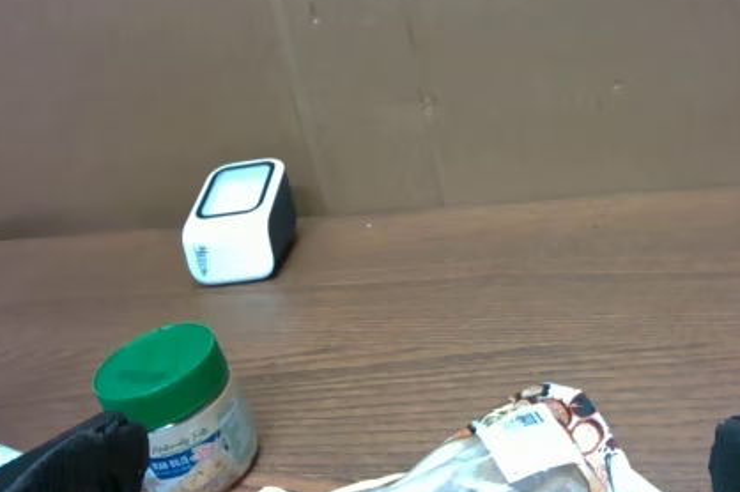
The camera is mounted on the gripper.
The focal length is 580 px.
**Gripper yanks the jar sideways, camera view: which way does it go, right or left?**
Right

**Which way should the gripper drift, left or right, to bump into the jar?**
Left

